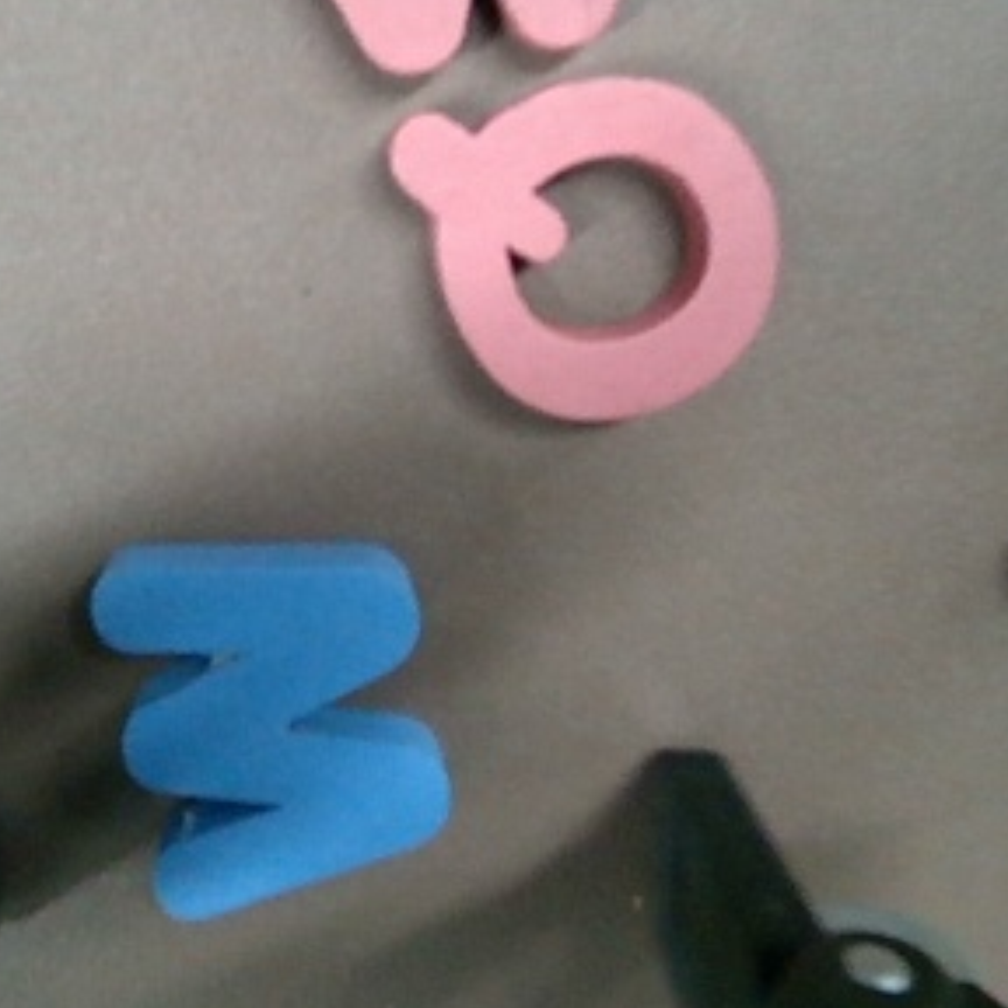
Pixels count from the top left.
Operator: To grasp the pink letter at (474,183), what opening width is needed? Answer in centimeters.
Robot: About 3.2 cm.
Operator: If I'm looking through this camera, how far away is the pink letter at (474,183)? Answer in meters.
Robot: About 0.126 m.
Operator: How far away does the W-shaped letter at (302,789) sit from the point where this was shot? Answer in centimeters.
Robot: About 13.6 cm.
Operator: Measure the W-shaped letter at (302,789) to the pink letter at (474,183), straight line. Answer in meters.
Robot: About 0.063 m.
